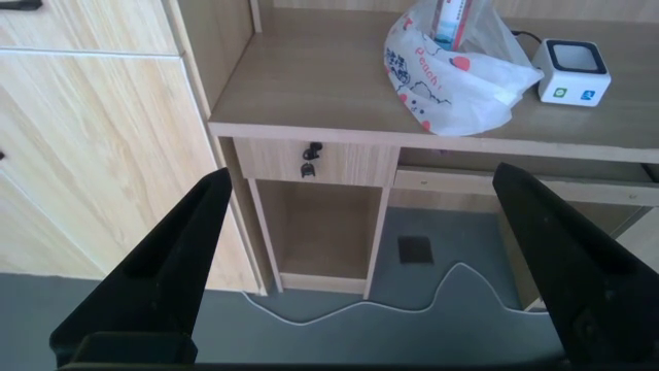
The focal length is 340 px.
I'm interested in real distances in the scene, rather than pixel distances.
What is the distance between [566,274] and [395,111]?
49.3cm

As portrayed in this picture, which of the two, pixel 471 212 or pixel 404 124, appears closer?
pixel 404 124

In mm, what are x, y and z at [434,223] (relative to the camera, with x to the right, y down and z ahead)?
(349, 114, 1196)

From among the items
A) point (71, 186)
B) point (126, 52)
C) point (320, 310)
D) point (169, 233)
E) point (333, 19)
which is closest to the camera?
point (169, 233)

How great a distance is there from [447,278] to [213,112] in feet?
2.843

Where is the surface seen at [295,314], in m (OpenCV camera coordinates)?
(-0.113, 0.362, 0.996)

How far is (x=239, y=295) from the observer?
1022 millimetres

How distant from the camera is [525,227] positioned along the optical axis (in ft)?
0.355

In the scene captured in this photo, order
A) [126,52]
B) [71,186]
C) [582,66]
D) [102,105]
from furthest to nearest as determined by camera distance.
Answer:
[71,186]
[582,66]
[102,105]
[126,52]

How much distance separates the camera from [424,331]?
3.231ft

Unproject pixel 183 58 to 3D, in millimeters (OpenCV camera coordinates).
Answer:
(-202, -178, 457)

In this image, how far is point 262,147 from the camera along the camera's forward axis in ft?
1.876

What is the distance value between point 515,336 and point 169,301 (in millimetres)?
1130

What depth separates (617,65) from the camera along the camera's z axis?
26.88 inches

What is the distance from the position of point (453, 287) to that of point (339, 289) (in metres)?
0.359

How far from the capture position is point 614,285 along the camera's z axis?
7.6 centimetres

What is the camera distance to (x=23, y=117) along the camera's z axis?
542mm

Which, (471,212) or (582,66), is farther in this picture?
(471,212)

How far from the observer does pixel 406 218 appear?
120.1 cm

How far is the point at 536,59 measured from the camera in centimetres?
60.9

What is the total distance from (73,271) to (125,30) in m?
0.815

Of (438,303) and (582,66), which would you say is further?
(438,303)

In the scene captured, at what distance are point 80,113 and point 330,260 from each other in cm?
67.3
